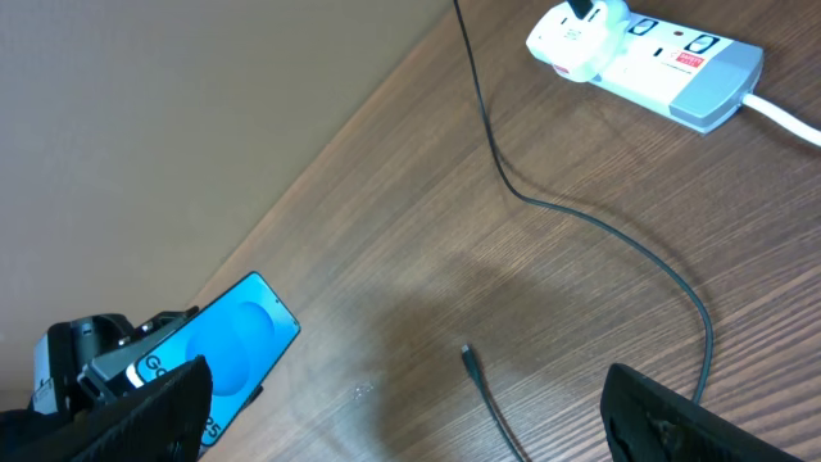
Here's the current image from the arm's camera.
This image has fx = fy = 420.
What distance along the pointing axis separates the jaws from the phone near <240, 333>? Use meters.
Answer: approx. 0.182 m
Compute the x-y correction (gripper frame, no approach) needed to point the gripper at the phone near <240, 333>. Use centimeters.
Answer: 12.7 cm to the left; 13.1 cm down
